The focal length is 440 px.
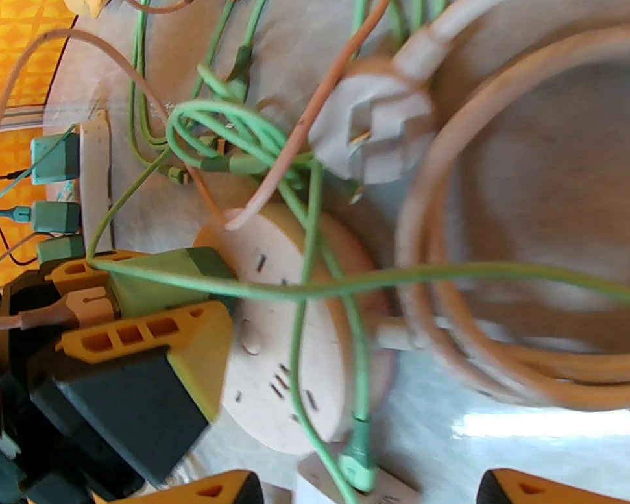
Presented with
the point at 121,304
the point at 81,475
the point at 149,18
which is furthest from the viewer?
the point at 149,18

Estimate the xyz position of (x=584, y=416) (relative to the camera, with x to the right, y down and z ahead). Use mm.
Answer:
(78, 49, 103)

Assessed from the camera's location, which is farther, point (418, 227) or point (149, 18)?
point (149, 18)

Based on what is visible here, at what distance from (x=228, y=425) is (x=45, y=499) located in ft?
0.54

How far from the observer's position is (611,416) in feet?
0.32

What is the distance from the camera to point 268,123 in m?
0.15

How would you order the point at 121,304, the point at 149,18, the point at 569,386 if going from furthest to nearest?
the point at 149,18 → the point at 121,304 → the point at 569,386

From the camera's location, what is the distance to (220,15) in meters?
0.20

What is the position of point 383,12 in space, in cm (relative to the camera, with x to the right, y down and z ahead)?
(2.1, -8.0, 12.7)

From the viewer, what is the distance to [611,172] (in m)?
0.09

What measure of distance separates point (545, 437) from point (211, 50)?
0.751 ft

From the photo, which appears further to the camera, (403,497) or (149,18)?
(149,18)

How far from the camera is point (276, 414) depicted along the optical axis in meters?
0.16

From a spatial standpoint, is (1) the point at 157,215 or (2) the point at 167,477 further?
(1) the point at 157,215

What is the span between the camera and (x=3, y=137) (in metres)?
0.66

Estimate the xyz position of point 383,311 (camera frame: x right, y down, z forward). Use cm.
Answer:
(2.2, 1.9, 13.7)

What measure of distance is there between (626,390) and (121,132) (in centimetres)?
36.1

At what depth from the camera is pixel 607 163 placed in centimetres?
9.1

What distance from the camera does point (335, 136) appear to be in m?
0.12

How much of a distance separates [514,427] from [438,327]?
47 millimetres

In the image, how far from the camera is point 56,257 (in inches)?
12.72

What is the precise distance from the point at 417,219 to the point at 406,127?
25 mm

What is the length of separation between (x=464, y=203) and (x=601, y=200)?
0.04 m
